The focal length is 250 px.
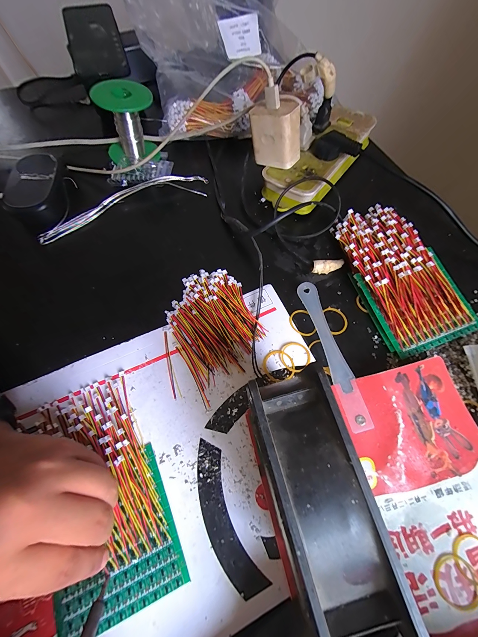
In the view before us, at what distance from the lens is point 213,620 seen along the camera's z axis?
18.0 centimetres

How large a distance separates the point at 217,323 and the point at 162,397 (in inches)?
3.49

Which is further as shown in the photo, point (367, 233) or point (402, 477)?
point (367, 233)

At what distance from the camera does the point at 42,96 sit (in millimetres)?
374

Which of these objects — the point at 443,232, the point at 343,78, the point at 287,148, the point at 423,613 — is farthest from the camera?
the point at 343,78

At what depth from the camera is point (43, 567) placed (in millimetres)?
141

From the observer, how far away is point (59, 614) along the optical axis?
18.0cm

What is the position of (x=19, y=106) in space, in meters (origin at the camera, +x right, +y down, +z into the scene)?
(-0.329, -0.318, 0.375)

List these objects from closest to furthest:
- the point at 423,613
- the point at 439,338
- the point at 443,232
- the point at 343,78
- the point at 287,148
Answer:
the point at 423,613 → the point at 439,338 → the point at 287,148 → the point at 443,232 → the point at 343,78

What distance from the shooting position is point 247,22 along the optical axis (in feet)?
1.088

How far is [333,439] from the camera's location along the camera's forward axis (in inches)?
4.74

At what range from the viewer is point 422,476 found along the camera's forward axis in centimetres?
21.2

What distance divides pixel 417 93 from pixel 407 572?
0.922 m

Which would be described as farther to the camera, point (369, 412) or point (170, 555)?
point (369, 412)

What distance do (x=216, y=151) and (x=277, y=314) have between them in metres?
0.277

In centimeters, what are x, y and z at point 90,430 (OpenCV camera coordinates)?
(-13.1, 9.9, 22.2)

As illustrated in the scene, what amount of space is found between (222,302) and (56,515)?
19.8 centimetres

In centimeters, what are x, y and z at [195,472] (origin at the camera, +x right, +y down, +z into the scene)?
(-3.8, 13.3, 21.6)

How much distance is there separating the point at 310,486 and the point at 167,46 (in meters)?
0.600

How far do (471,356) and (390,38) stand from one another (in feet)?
2.315

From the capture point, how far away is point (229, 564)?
193 mm

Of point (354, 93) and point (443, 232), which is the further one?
point (354, 93)

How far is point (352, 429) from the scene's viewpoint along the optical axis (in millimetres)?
227
